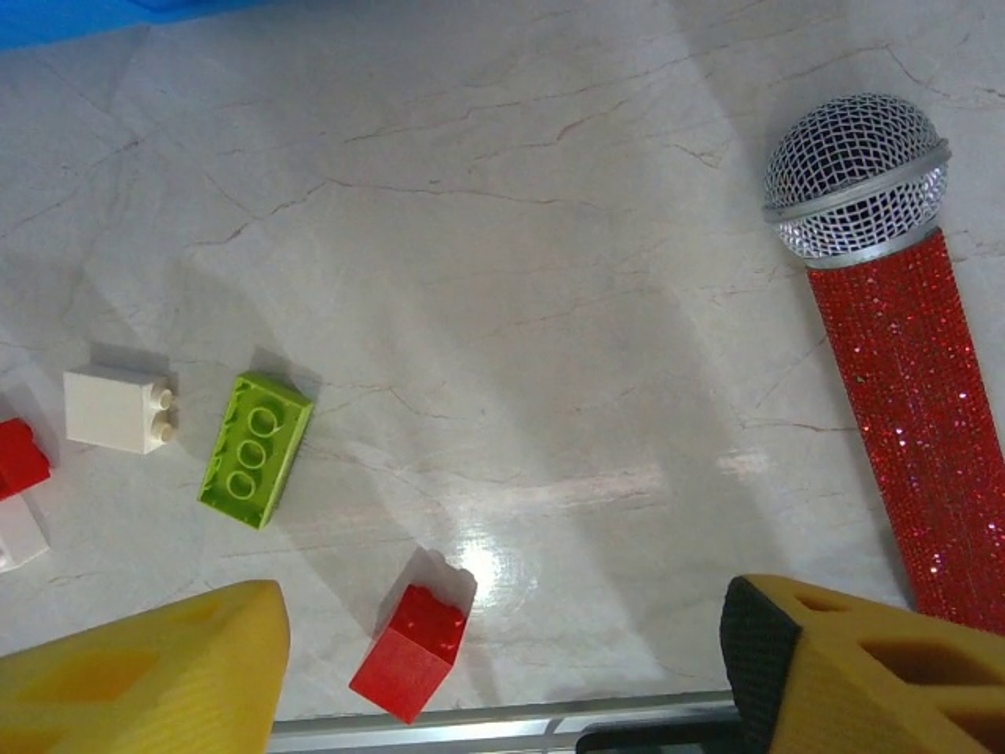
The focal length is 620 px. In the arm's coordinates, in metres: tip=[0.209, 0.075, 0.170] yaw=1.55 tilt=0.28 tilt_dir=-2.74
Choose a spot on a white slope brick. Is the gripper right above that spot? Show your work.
White slope brick: pixel (116, 407)
Where the gripper would land: (550, 386)
Gap right in the image ~ -0.185 m
Gap up in the image ~ -0.009 m
Image right, in the arm's axes = (cos(yaw), sin(yaw)) = (cos(1.55), sin(1.55)) = (0.021, 1.000)
Image up, in the arm's axes = (-sin(yaw), cos(yaw)) = (-1.000, 0.021)
Move = gap right * image right + gap up * image up = -0.185 * (0.021, 1.000) + (-0.009) * (-1.000, 0.021) = (0.005, -0.185) m
New position = tip + move = (0.209, 0.075) + (0.005, -0.185) = (0.214, -0.110) m
Distance to move = sqrt(0.005**2 + (-0.185)**2) = 0.185 m
Lined up (within 0.02 m)? 0.185 >= 0.02, so no
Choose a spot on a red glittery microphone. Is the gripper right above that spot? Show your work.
Red glittery microphone: pixel (856, 173)
Where the gripper would land: (550, 386)
Gap right in the image ~ 0.088 m
Gap up in the image ~ 0.074 m
Image right, in the arm's axes = (cos(yaw), sin(yaw)) = (cos(1.55), sin(1.55)) = (0.021, 1.000)
Image up, in the arm's axes = (-sin(yaw), cos(yaw)) = (-1.000, 0.021)
Move = gap right * image right + gap up * image up = 0.088 * (0.021, 1.000) + 0.074 * (-1.000, 0.021) = (-0.072, 0.090) m
New position = tip + move = (0.209, 0.075) + (-0.072, 0.090) = (0.137, 0.165) m
Distance to move = sqrt((-0.072)**2 + 0.090**2) = 0.115 m
Lined up (within 0.02 m)? 0.115 >= 0.02, so no
